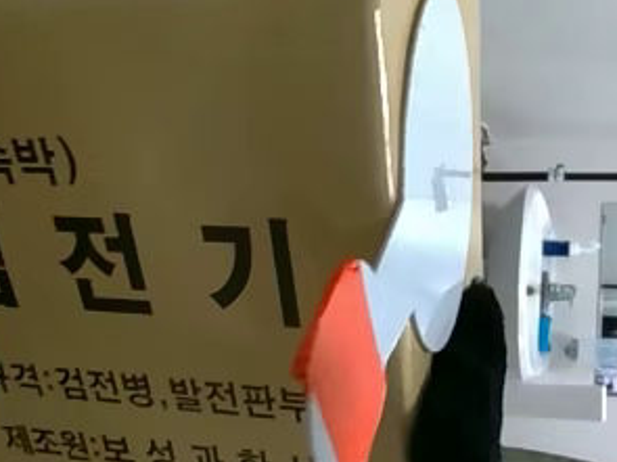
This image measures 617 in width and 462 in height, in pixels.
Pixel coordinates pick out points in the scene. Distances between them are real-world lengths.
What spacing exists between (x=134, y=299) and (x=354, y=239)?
0.04m

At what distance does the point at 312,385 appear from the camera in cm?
9.6

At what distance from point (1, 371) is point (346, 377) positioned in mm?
95

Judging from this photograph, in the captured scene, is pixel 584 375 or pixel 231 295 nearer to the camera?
pixel 231 295

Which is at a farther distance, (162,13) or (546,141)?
(546,141)

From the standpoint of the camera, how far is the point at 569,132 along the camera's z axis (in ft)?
8.20

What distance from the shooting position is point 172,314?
151mm

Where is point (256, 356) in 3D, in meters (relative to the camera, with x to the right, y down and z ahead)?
(-0.009, 0.023, 0.149)

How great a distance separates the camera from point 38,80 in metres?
0.14

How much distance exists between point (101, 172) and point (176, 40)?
2.8 centimetres

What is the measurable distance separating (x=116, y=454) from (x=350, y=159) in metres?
0.09

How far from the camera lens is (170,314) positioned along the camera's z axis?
0.15 meters

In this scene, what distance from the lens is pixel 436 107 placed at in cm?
15.2

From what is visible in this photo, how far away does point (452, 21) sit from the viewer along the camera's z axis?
0.17 meters

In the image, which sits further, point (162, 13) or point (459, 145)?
point (459, 145)

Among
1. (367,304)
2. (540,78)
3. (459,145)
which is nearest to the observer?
(367,304)

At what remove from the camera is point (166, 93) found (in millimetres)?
133

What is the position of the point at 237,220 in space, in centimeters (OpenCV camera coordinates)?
(-1.1, -0.2, 13.9)

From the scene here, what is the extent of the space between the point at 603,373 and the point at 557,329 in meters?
0.20

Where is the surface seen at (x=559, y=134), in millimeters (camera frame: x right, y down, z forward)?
(779, -299, 2512)

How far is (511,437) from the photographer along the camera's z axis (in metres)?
2.26

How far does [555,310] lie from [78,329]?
246.3 cm

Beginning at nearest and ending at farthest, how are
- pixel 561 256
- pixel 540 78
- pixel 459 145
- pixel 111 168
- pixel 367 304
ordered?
pixel 367 304 → pixel 111 168 → pixel 459 145 → pixel 540 78 → pixel 561 256
